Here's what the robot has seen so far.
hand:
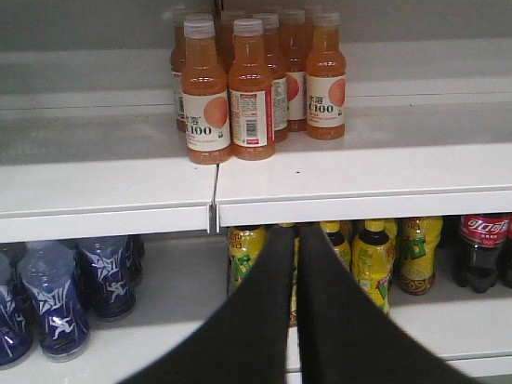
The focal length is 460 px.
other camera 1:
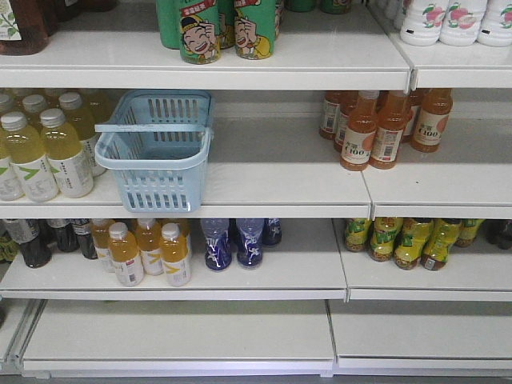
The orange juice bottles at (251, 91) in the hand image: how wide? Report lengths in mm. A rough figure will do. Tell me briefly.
It's about 58 millimeters across.
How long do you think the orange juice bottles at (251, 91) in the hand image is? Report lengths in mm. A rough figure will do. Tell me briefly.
Roughly 199 millimeters at its longest.
